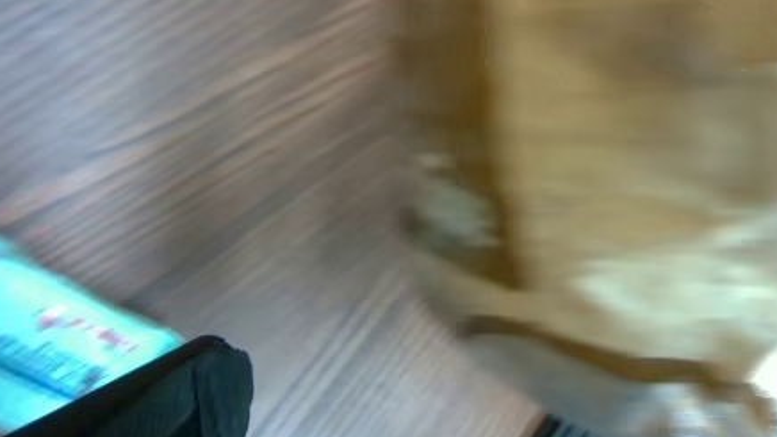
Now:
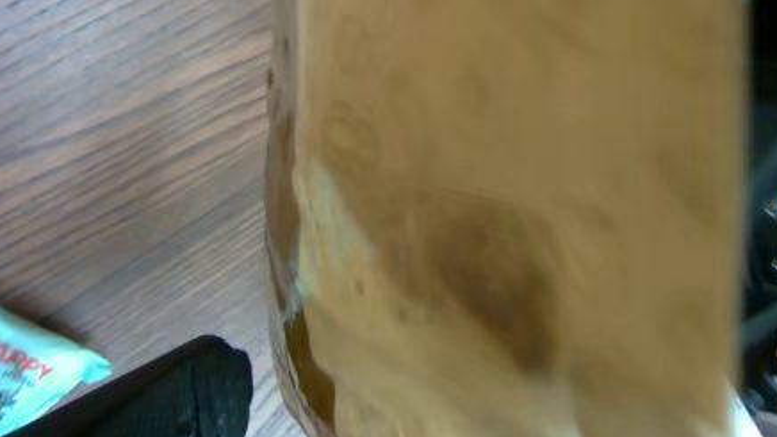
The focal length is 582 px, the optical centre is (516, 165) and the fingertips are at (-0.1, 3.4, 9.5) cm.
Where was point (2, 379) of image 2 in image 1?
[97, 353]
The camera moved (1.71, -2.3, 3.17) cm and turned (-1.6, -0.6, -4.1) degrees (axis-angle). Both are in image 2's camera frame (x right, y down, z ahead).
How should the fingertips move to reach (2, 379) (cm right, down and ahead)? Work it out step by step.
In image 1: (97, 353)
Lens distortion: small
Without the rotation = (97, 353) rotated by (1.6, 0.6, 4.1) degrees = (98, 304)
Disparity in x = 98 - 2 = 96 px
Pixels from centre = 98 - 516 = -418 px
Depth = (focal length * move right - pixels from centre * move ahead) / disparity = (582 * 1.71 - (-418) * 3.17) / 96 = (995.22 - (-1325.06)) / 96 = 2320.28 / 96 = 24.2 cm
Right of the camera ≈ -21.7 cm
Down from the camera ≈ 9.0 cm
Offset = (right, down, depth) - fingertips = (-21.7, 9.0, 24.2) - (-0.1, 3.4, 9.5) = (-21.6, 5.6, 14.7) cm
Would closing now pinch that exact spot? no
